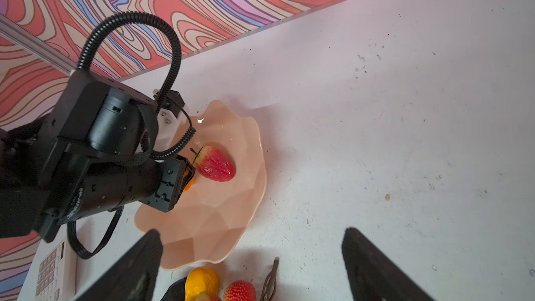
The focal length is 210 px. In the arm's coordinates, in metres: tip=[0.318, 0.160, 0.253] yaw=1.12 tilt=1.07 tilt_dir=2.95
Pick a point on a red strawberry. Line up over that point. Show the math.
Red strawberry: at (239, 296)
Where the gripper would land: (323, 249)
Offset right in the image: about -0.094 m
Offset up in the image: about -0.043 m
Image right, in the arm's axes = (cos(yaw), sin(yaw)) = (cos(1.12), sin(1.12)) = (0.436, 0.900)
Image up, in the arm's axes = (-sin(yaw), cos(yaw)) = (-0.900, 0.436)
Move = offset right * image right + offset up * image up = -0.094 * (0.436, 0.900) + (-0.043) * (-0.900, 0.436) = (-0.002, -0.103) m
New position = tip + move = (0.318, 0.160) + (-0.002, -0.103) = (0.316, 0.057) m
Length of the move = sqrt((-0.002)^2 + (-0.103)^2) = 0.103 m
Already lined up (within 0.02 m)? 0.103 >= 0.02, so no
